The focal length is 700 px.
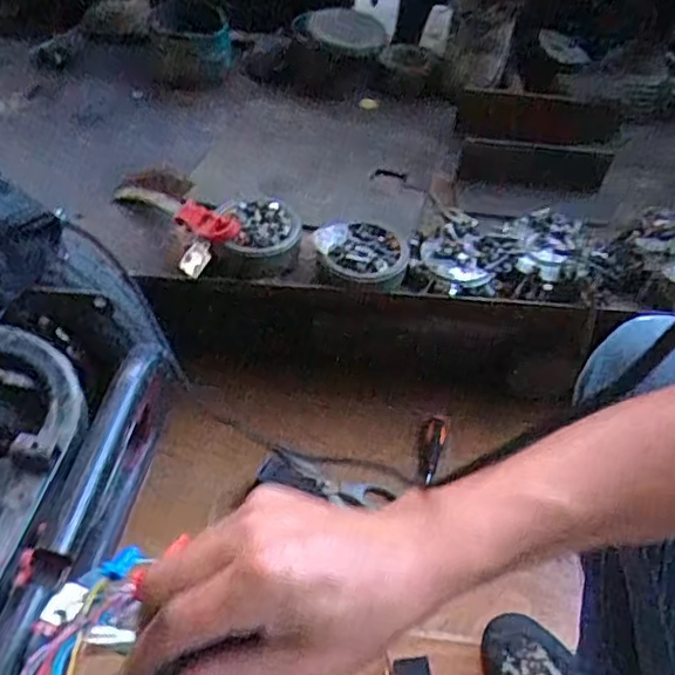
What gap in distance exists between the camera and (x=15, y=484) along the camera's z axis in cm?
50.1

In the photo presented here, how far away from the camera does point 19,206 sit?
2.020 ft

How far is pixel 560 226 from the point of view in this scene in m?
0.852

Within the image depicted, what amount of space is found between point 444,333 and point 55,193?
2.248 feet

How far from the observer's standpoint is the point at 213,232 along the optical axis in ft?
2.612

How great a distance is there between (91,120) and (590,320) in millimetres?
827

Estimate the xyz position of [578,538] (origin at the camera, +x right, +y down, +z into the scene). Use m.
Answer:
(0.124, 0.103, 0.361)

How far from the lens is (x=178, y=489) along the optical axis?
2.858 ft

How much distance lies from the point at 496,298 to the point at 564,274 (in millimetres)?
86

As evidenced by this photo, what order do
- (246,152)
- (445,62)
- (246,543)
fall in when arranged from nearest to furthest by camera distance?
(246,543)
(246,152)
(445,62)

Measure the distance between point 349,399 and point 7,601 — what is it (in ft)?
1.677

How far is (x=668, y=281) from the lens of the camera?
808 millimetres

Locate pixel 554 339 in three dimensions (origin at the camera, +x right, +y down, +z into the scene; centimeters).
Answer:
(25.8, 0.2, 83.1)

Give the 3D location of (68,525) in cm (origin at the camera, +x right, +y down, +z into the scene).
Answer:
(-18.8, 13.2, 49.1)

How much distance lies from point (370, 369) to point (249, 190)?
39.1 cm

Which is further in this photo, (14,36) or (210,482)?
(14,36)

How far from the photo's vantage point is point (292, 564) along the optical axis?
29.4 centimetres

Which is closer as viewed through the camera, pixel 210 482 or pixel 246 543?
pixel 246 543

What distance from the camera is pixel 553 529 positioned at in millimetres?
344

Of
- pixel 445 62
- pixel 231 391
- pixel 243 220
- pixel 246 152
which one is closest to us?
pixel 243 220

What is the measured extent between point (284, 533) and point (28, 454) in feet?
0.914

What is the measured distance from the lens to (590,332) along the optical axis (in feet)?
2.705

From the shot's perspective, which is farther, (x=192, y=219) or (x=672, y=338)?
(x=192, y=219)
